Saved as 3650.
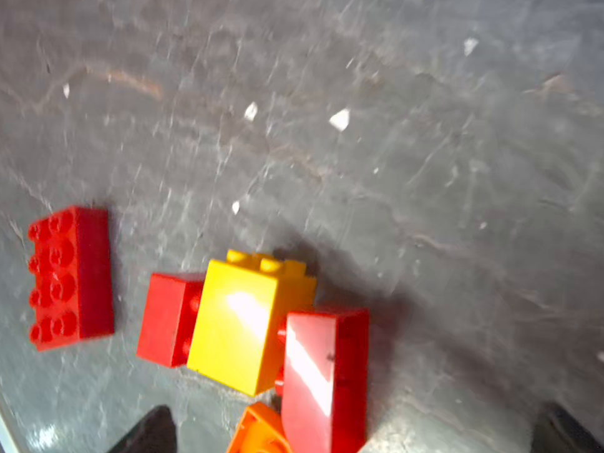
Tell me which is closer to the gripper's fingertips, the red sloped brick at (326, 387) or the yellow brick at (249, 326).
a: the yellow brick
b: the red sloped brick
b: the red sloped brick
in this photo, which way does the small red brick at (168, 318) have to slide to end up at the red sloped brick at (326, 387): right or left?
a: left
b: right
b: right
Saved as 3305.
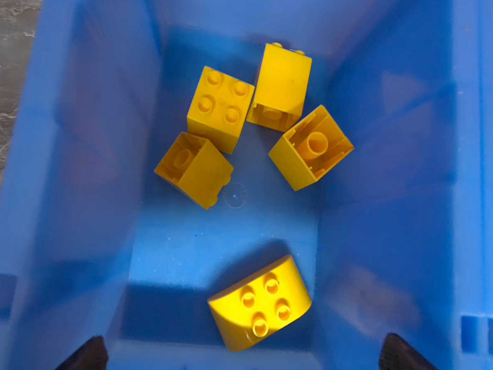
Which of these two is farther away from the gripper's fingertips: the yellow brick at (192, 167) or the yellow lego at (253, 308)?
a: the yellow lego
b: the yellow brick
b: the yellow brick
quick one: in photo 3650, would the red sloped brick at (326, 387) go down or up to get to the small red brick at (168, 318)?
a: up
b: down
a: up
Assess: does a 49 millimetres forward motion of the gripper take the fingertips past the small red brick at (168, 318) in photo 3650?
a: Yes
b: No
b: No
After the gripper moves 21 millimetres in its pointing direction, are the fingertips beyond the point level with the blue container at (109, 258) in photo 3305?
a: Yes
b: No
b: No
